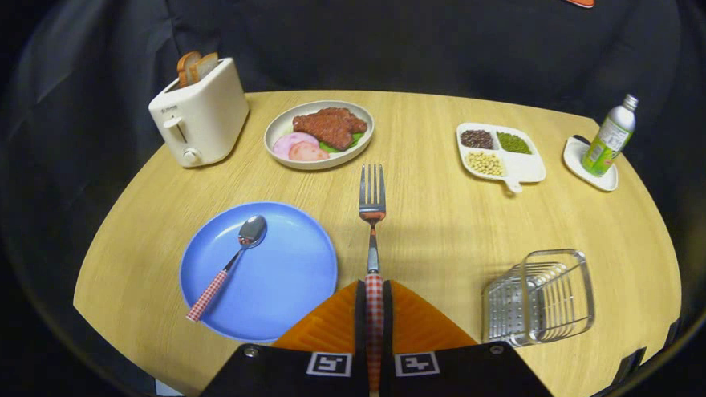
[request] Length of the straight line joining the surface at column 270, row 74 and the blue plate located at column 292, row 279? Answer in a sentence.
[reply] The distance from the surface at column 270, row 74 to the blue plate located at column 292, row 279 is 727 millimetres.
[request] Would you say the surface at column 455, row 336 or the surface at column 547, row 243 is farther from the camera? Answer in a sentence.
[reply] Of the surface at column 455, row 336 and the surface at column 547, row 243, the one sitting further away is the surface at column 547, row 243.
[request] How far away from the viewer does the spoon located at column 232, row 261 sit? Answer in a sentence.
[reply] The depth of the spoon located at column 232, row 261 is 286 millimetres.
[request] In this picture, how far from the camera is the cream toaster located at column 199, row 113? Answer in a sentence.
[reply] The cream toaster located at column 199, row 113 appears at a camera distance of 348 millimetres.
